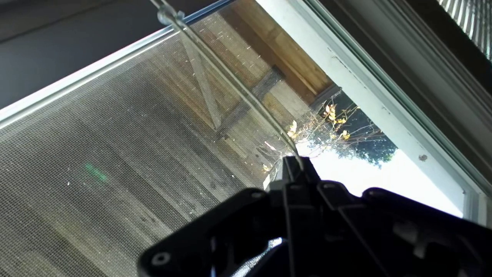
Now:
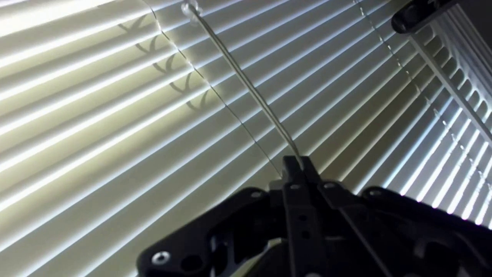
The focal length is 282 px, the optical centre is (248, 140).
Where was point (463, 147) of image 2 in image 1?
out of view
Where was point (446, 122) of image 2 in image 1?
out of view
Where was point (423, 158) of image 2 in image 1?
out of view
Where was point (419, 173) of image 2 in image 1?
out of view
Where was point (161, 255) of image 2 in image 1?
on the gripper
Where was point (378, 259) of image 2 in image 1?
on the gripper
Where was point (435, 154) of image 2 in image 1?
out of view
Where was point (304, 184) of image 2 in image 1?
on the gripper
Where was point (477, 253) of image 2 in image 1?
on the gripper
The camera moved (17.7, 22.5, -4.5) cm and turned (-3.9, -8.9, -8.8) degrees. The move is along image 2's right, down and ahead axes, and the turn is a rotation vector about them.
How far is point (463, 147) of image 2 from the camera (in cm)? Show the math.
Match in image 1: out of view, so can't triangulate
Estimated depth ≈ 39.2 cm
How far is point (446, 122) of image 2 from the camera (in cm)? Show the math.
Match in image 1: out of view, so can't triangulate
Estimated depth ≈ 39.1 cm
